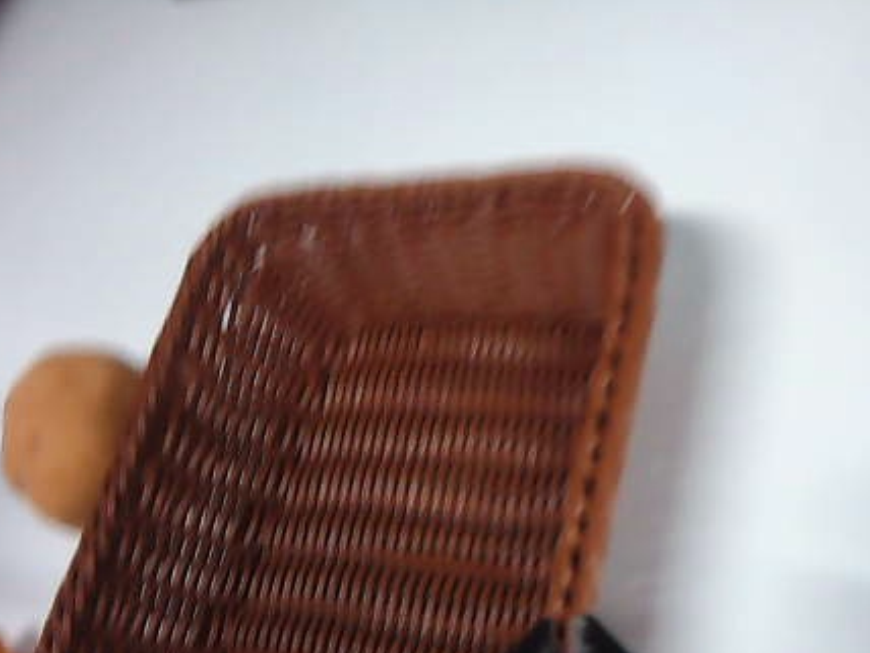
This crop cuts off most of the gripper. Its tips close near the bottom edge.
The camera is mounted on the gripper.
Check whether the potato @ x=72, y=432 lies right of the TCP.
No
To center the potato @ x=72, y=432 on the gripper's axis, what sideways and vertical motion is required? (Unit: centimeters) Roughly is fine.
Left 19 centimeters / down 4 centimeters
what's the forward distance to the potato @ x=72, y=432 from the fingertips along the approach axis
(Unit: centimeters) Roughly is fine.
~21 centimeters
